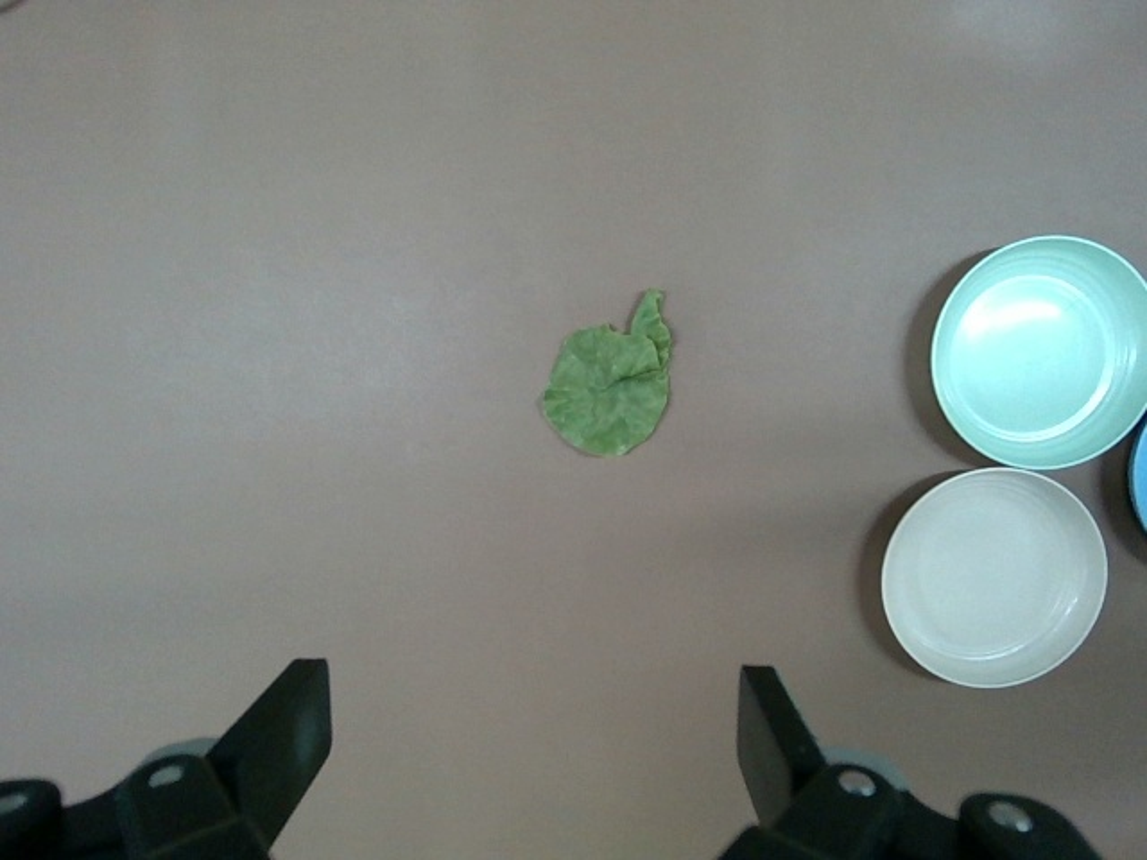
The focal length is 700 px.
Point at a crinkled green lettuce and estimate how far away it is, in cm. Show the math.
Location: (612, 386)
Endpoints: (607, 325), (607, 455)
Size in the image = 455 − 325 = 130 px
Real size ≈ 11.4 cm
Distance = focal length × real size ÷ size in the image = 700 × 11.4 ÷ 130 = 61.4 cm
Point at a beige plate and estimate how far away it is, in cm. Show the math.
Location: (995, 576)
Endpoints: (880, 578), (1106, 578)
Size in the image = 1106 − 880 = 226 px
Real size ≈ 19.7 cm
Distance = focal length × real size ÷ size in the image = 700 × 19.7 ÷ 226 = 61.0 cm
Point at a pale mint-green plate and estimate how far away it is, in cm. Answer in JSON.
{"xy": [1040, 350], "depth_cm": 60.6}
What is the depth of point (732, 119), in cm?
59.4
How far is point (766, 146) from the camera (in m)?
0.60
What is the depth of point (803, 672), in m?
0.64
